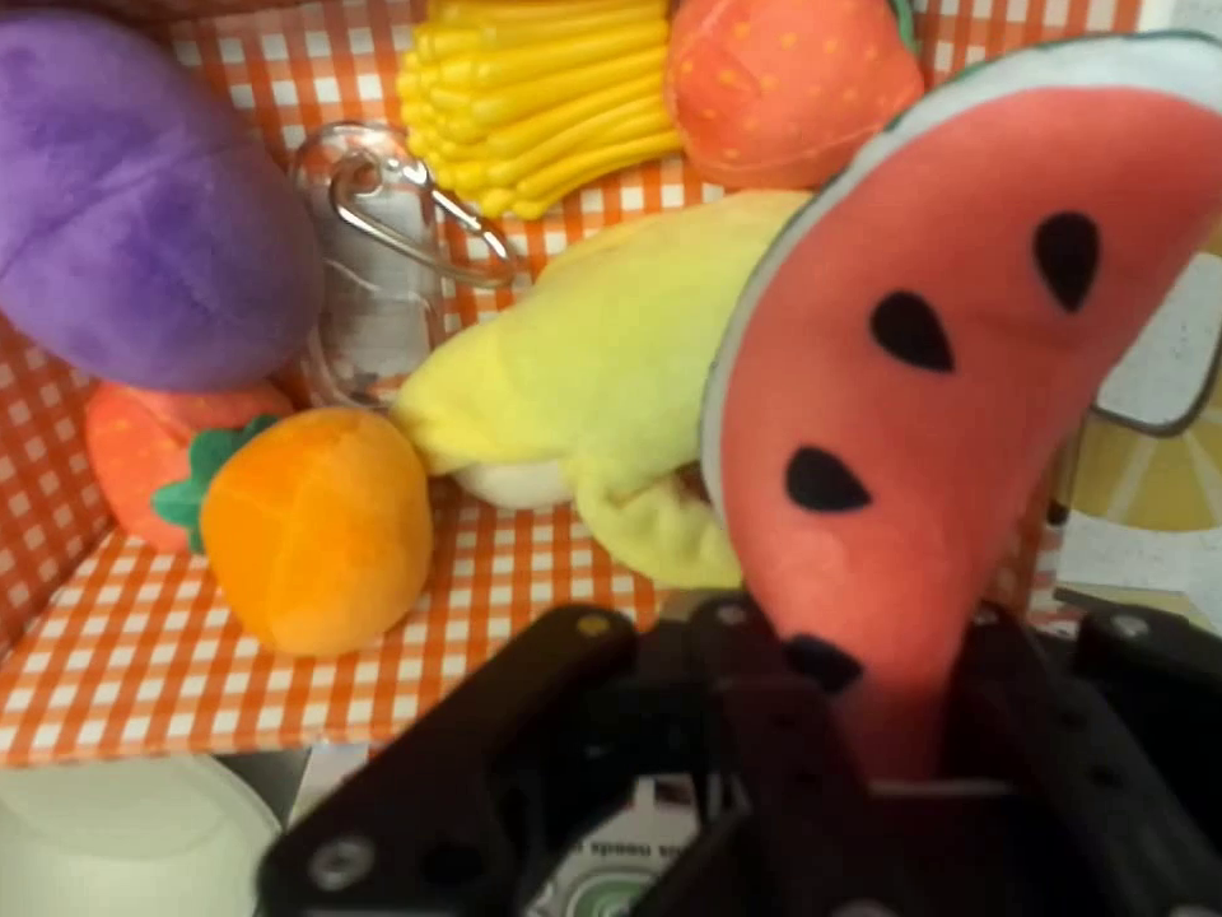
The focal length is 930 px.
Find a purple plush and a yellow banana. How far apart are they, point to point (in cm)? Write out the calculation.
Purple plush: pixel (124, 205), depth ≈ 18.3 cm
Yellow banana: pixel (593, 330), depth ≈ 21.2 cm
Gap in the image plane ≈ 9.3 cm
Depth gap = 21.2 − 18.3 = 2.9 cm
Total distance = √(gap in the image plane² + depth gap²) = √(9.3² + 2.9²) = 9.7 cm
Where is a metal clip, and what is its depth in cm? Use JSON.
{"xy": [396, 243], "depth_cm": 23.7}
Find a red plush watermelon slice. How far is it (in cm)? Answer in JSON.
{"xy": [951, 330], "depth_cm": 11.4}
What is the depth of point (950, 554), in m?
0.120
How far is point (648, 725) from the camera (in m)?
0.120
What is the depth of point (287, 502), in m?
0.209
